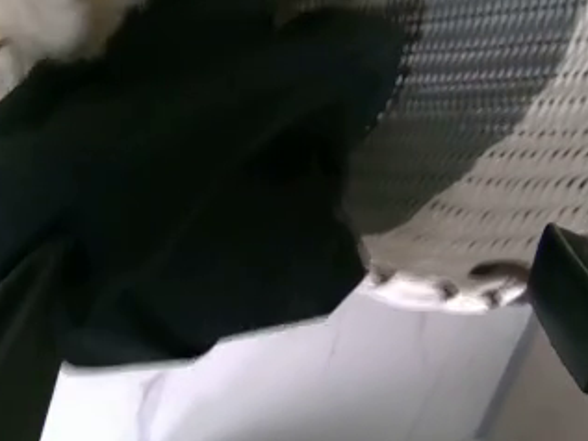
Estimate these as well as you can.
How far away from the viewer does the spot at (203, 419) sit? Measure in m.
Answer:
0.725 m
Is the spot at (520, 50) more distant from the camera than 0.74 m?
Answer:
no
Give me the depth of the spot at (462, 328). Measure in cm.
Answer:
97.4 cm
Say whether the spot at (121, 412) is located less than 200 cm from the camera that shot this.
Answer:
yes
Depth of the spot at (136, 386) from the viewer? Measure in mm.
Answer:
668 mm
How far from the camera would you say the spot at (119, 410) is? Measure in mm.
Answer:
661 mm
